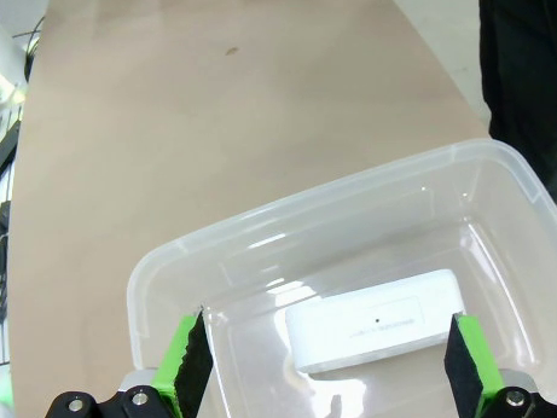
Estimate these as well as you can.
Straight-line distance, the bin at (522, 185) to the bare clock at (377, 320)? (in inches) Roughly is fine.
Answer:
6 in or so.
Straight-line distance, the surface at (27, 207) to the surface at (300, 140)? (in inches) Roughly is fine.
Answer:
15 in or so.
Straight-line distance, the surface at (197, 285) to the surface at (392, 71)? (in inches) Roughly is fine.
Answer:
13 in or so.
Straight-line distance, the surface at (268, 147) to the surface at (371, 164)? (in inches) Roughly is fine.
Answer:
5 in or so.
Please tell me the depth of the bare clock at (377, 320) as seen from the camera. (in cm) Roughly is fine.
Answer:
Roughly 30 cm from the viewpoint.
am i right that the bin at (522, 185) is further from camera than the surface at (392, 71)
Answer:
No.
